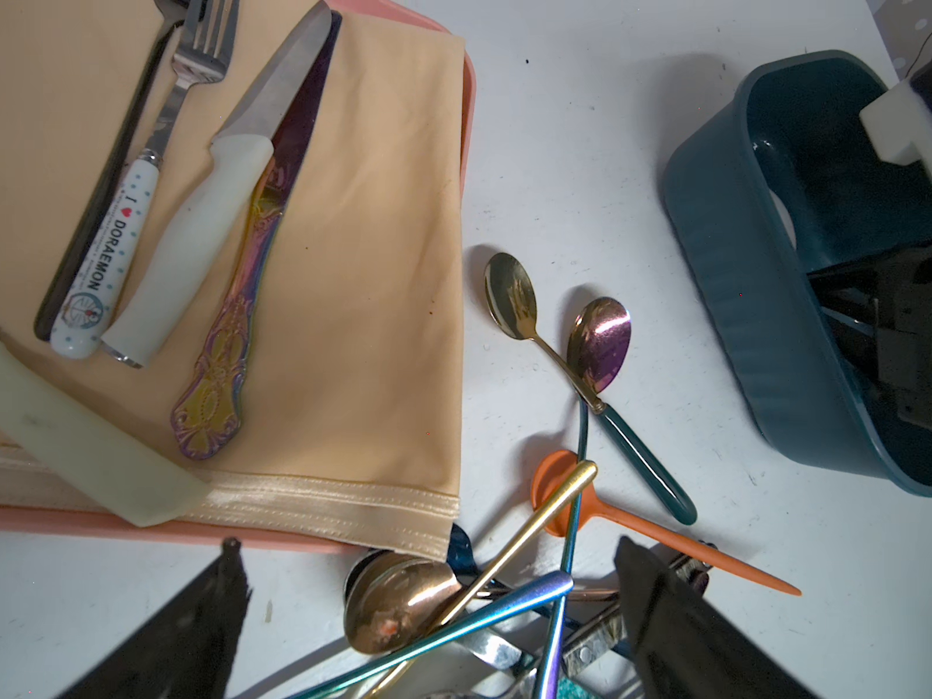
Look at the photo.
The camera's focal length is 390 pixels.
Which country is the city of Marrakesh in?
Morocco

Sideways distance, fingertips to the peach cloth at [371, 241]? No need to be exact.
Left: 31 millimeters.

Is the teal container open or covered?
The teal container is open at the top.

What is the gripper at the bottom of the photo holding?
Nothing, as far as can be seen.

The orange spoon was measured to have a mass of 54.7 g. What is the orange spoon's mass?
54.7 g

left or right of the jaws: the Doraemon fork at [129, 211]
Left.

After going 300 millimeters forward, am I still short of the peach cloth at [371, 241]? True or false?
False.

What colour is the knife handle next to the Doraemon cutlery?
The knife handle is white.

